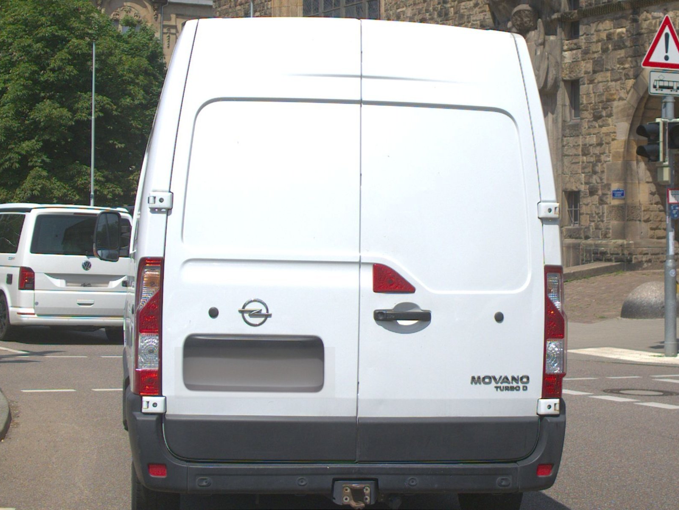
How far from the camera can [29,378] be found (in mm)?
14537

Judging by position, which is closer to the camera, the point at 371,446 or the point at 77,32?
the point at 371,446

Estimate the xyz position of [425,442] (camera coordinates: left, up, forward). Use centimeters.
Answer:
(-37, -80, 624)

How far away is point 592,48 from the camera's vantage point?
35313 millimetres

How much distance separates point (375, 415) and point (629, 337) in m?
16.8

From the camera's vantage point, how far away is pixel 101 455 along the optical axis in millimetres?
9706

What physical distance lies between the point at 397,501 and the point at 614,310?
883 inches

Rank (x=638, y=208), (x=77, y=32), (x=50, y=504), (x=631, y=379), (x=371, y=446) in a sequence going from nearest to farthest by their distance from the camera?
1. (x=371, y=446)
2. (x=50, y=504)
3. (x=631, y=379)
4. (x=638, y=208)
5. (x=77, y=32)

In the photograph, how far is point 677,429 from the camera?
1205cm

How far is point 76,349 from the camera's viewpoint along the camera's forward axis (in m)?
19.1

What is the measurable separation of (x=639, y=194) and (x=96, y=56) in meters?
26.9

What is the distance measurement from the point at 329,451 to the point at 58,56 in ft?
159

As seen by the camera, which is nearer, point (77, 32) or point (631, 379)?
point (631, 379)

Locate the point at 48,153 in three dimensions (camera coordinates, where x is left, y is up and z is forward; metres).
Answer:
(10.46, 3.62, 52.17)

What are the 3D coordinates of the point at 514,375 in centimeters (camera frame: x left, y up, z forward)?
(-77, -52, 639)

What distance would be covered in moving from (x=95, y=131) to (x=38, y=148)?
7.72 feet

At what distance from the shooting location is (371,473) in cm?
621

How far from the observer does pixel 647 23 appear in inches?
1323

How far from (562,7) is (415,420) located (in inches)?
1234

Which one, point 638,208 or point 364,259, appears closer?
point 364,259

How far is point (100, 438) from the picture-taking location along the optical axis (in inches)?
410

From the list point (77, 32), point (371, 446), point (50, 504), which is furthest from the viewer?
point (77, 32)

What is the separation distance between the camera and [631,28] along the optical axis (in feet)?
112
